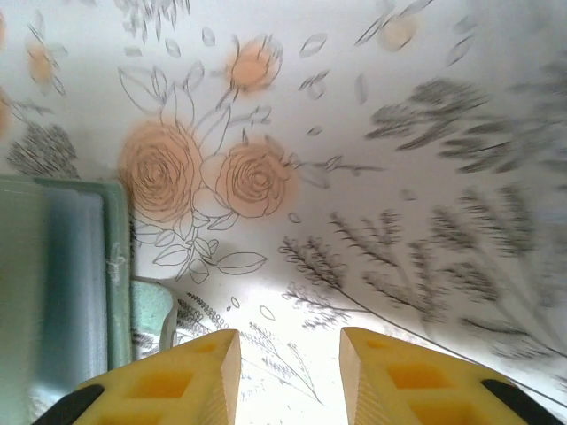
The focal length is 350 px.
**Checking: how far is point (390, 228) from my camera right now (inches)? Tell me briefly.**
Maybe 4 inches.

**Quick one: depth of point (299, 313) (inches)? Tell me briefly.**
Somewhere near 5 inches.

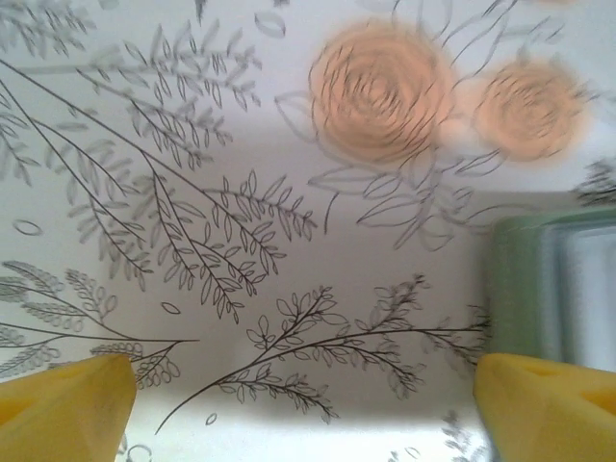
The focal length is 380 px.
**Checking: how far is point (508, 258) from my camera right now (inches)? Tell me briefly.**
Maybe 4 inches.

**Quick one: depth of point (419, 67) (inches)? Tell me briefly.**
Somewhere near 4 inches.

